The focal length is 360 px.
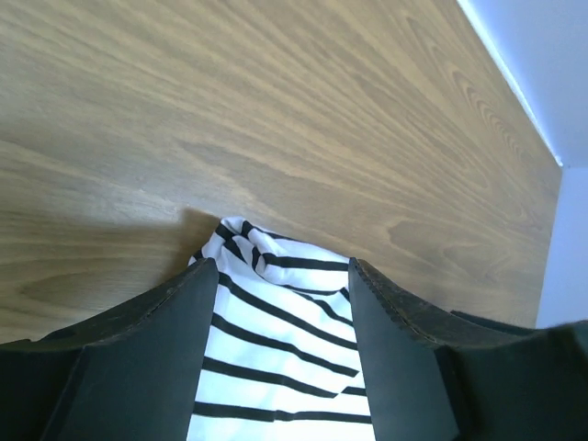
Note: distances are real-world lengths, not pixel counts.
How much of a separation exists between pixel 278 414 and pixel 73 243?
0.154m

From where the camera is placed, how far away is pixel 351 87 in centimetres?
25.3

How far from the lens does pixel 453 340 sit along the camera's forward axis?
65 millimetres

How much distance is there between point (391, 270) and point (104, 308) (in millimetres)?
228

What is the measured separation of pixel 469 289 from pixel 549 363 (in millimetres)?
438

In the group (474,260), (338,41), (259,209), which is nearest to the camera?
(259,209)

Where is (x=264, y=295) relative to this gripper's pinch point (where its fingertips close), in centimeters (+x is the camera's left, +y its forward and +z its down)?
(1.2, 5.1, 2.3)

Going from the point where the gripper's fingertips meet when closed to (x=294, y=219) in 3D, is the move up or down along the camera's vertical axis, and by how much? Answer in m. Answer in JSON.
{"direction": "up", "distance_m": 0.020}

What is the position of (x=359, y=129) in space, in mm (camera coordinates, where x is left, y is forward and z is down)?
(-46, 264, -71)

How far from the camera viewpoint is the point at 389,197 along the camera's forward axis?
0.298 meters

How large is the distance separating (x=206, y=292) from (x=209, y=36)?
5.02 inches

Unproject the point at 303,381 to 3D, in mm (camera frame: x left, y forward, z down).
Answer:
(-5, 233, 101)

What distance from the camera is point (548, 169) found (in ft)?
2.030

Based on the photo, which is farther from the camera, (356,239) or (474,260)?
(474,260)

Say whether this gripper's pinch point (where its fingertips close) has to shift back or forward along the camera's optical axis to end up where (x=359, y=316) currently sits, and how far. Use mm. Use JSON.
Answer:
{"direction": "back", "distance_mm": 21}

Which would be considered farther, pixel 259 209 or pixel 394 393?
pixel 259 209

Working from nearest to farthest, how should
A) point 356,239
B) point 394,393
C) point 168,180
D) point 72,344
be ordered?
point 72,344 → point 394,393 → point 168,180 → point 356,239

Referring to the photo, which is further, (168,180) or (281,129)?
(281,129)

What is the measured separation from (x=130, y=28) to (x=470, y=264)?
0.413 metres

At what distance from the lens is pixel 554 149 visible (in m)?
0.636

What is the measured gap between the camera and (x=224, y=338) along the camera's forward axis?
187 mm

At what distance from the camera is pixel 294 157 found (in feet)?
0.735

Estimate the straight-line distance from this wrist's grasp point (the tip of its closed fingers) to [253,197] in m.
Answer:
0.067

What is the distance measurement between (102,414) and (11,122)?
4.65 inches

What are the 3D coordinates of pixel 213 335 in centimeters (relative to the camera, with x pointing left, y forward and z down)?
(4.2, 18.1, 5.6)

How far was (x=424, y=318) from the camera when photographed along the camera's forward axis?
0.083m

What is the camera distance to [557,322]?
674 mm
